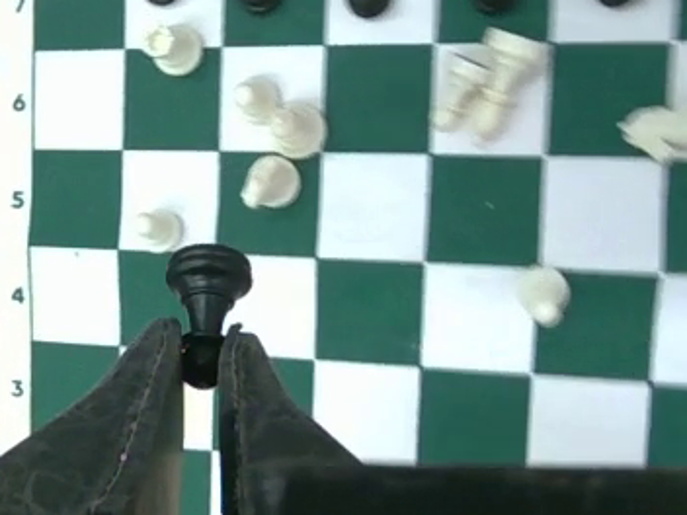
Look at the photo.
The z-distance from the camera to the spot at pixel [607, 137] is 11.1 in.
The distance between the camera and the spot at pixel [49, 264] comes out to 12.2 in.
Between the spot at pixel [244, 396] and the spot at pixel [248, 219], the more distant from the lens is the spot at pixel [248, 219].
